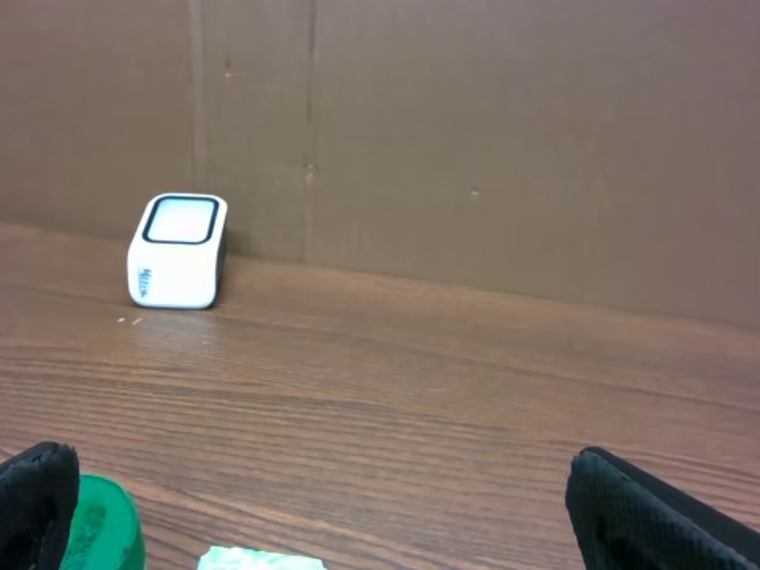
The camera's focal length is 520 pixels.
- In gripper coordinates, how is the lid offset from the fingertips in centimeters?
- Left by 8.4 cm, down by 9.9 cm, forward by 6.4 cm.
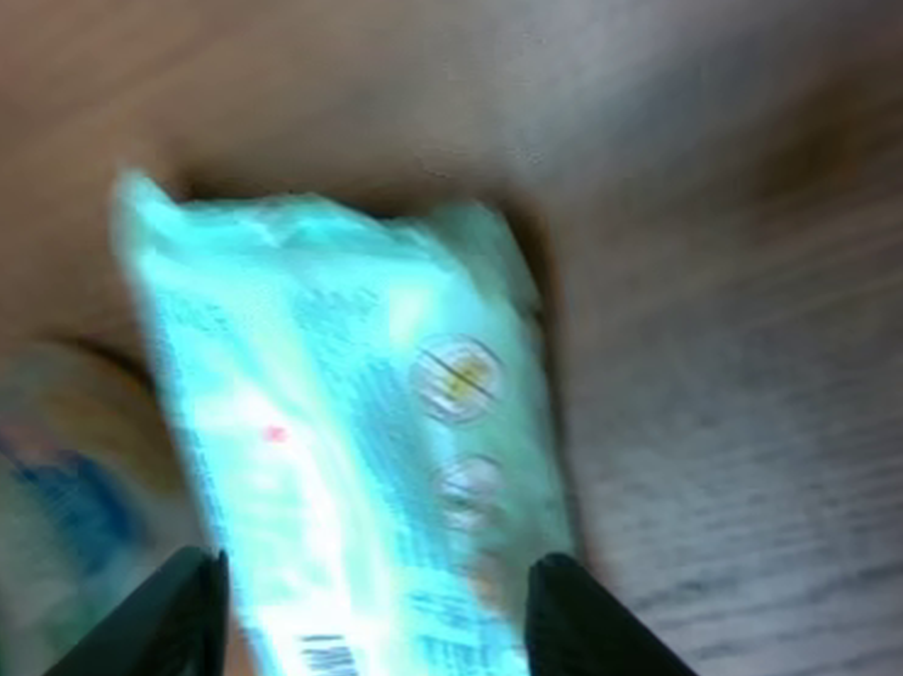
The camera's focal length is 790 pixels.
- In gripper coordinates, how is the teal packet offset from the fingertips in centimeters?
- Left by 0.6 cm, up by 1.3 cm, forward by 4.1 cm.
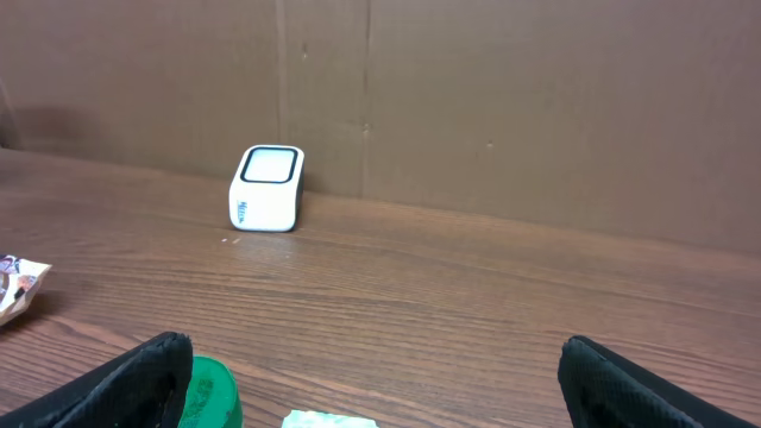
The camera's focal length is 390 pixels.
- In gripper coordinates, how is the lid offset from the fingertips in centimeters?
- Left by 8.4 cm, down by 9.9 cm, forward by 6.5 cm.
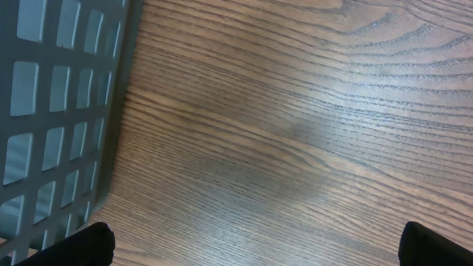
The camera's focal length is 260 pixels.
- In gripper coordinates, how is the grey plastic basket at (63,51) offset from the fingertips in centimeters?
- Left by 10.2 cm, up by 5.6 cm, forward by 7.8 cm.
